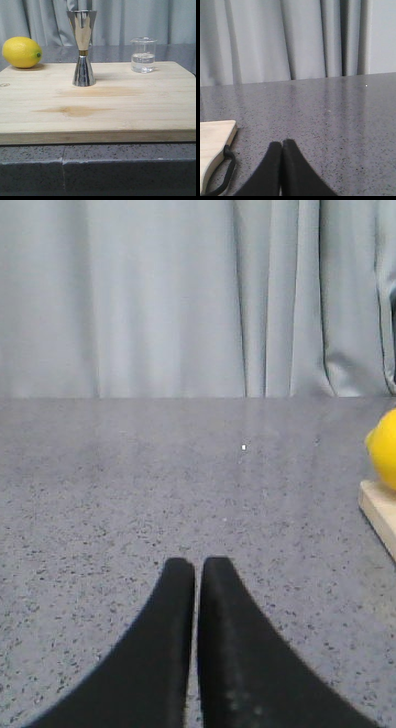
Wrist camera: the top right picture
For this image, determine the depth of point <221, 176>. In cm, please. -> 28.2 cm
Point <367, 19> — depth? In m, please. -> 0.688 m
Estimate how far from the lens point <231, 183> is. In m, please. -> 0.270 m
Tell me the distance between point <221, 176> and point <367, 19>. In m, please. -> 0.599 m
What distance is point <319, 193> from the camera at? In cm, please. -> 7.2 cm
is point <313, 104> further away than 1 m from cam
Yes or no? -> No
